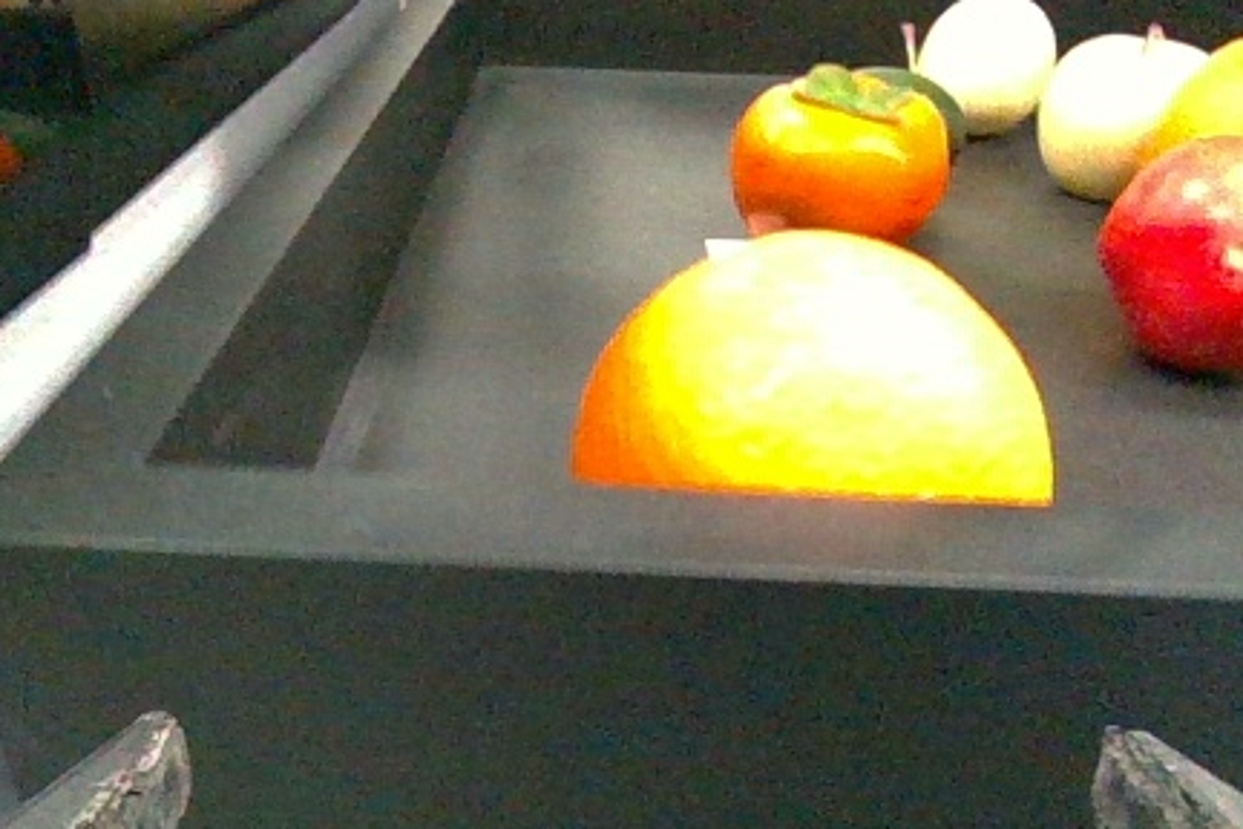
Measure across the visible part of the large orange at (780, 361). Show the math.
Real size ≈ 8.0 cm
Opposite edges: (601, 352), (1032, 375)
Size in pixels = √((1032 - 601)² + (375 - 352)²) = 432 px
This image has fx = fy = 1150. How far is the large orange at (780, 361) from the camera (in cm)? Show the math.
Distance from the camera = focal length × real size / size in pixels = 1150 × 8.0 / 432 = 21.3 cm
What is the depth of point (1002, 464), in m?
0.196
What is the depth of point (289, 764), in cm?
17.6
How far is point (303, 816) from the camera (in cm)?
18.1
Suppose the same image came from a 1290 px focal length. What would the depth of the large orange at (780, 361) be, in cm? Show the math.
Distance from the camera = focal length × real size / size in pixels = 1290 × 8.0 / 432 = 23.9 cm
